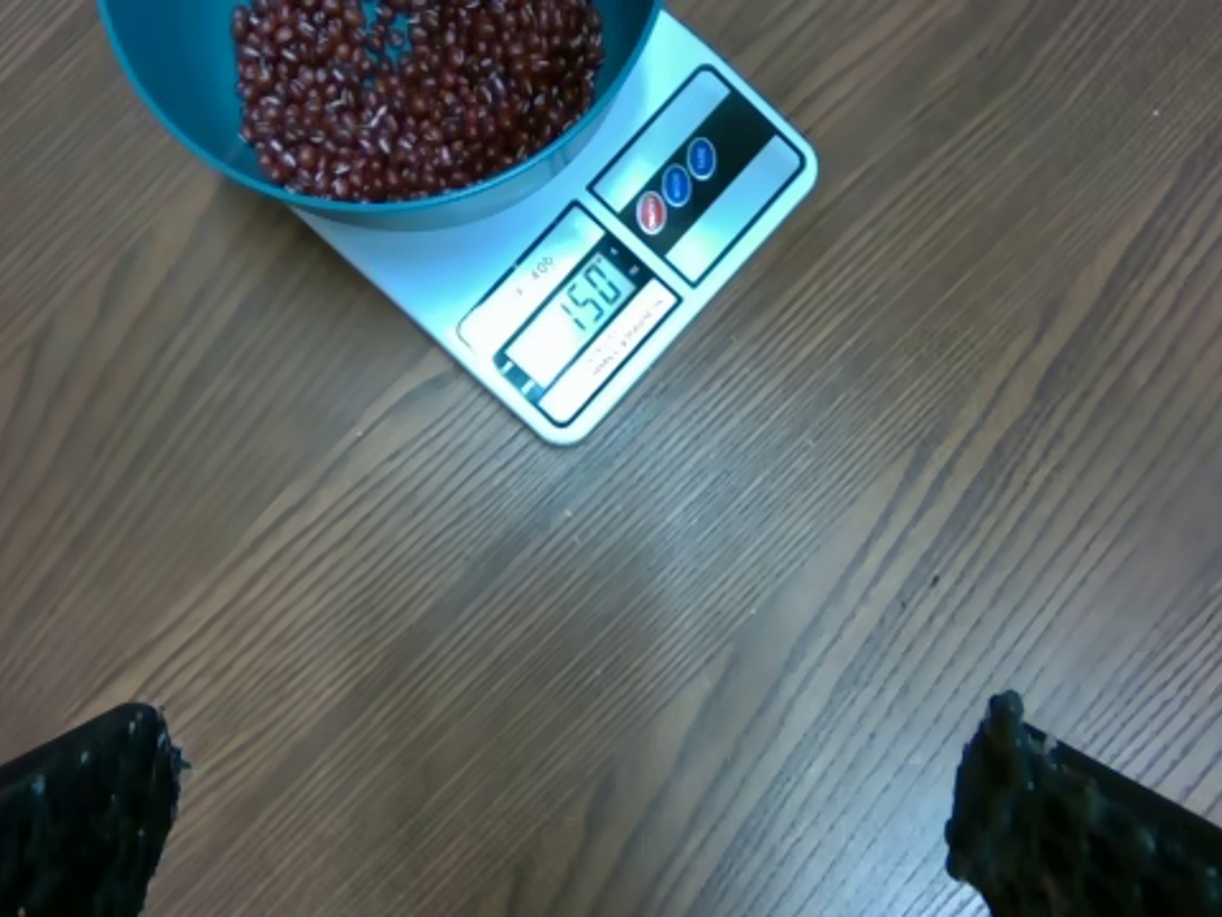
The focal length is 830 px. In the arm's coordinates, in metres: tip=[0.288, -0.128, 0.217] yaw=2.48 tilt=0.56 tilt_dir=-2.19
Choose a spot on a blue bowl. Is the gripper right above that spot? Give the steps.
Blue bowl: at (187, 64)
Spot straight below the gripper: (592, 610)
Offset right in the image ≈ -0.131 m
Offset up in the image ≈ 0.175 m
Image right, in the arm's axes = (cos(yaw), sin(yaw)) = (cos(2.48), sin(2.48)) = (-0.789, 0.614)
Image up, in the arm's axes = (-sin(yaw), cos(yaw)) = (-0.614, -0.789)
Move = offset right × image right + offset up × image up = -0.131 × (-0.789, 0.614) + 0.175 × (-0.614, -0.789) = (-0.004, -0.219) m
Goal = tip + move = (0.288, -0.128) + (-0.004, -0.219) = (0.284, -0.347) m
Distance to move = √((-0.004)² + (-0.219)²) = 0.219 m
Lined up (within 0.02 m)? 0.219 ≥ 0.02, so no
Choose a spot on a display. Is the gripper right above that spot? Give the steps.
Display: at (602, 289)
Spot straight below the gripper: (592, 610)
Offset right in the image ≈ 0.003 m
Offset up in the image ≈ 0.120 m
Image right, in the arm's axes = (cos(yaw), sin(yaw)) = (cos(2.48), sin(2.48)) = (-0.789, 0.614)
Image up, in the arm's axes = (-sin(yaw), cos(yaw)) = (-0.614, -0.789)
Move = offset right × image right + offset up × image up = 0.003 × (-0.789, 0.614) + 0.120 × (-0.614, -0.789) = (-0.076, -0.093) m
Goal = tip + move = (0.288, -0.128) + (-0.076, -0.093) = (0.212, -0.221) m
Distance to move = √((-0.076)² + (-0.093)²) = 0.120 m
Lined up (within 0.02 m)? 0.120 ≥ 0.02, so no
